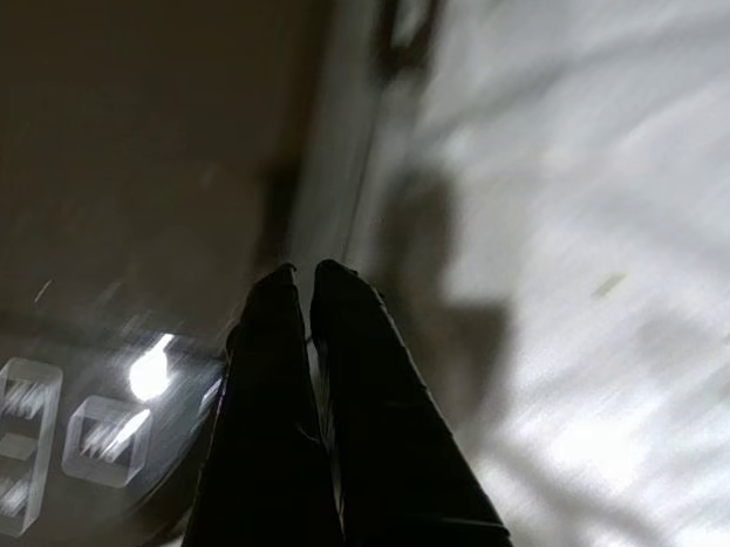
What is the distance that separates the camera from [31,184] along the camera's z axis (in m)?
0.22

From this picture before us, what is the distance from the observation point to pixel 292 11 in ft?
0.71

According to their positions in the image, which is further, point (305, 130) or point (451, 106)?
point (451, 106)

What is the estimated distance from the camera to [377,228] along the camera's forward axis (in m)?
0.40

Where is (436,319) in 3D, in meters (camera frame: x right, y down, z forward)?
(0.034, 0.024, 0.386)

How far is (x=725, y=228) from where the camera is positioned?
1.255 ft

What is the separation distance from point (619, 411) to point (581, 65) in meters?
0.17

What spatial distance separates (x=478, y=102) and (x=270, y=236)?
0.22m

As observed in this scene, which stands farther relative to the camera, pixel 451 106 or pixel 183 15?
pixel 451 106

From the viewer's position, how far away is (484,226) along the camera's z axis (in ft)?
1.28

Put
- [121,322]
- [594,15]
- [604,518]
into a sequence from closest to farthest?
1. [121,322]
2. [604,518]
3. [594,15]

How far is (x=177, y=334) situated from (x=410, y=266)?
0.20 metres

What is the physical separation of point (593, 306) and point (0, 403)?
0.27m

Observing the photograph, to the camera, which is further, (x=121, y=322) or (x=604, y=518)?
(x=604, y=518)

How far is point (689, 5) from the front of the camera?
400 mm

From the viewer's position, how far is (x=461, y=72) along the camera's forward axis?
1.340 ft

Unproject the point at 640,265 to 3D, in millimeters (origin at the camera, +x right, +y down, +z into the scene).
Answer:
(128, -3, 382)

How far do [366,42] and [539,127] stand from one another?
0.16m

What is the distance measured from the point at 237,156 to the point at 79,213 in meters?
0.05

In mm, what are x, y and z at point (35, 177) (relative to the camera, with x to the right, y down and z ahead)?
(-100, -29, 222)

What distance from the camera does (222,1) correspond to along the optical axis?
0.719 ft

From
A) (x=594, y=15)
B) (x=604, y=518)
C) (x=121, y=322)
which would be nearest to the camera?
(x=121, y=322)

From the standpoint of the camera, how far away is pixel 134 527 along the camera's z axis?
0.663 feet
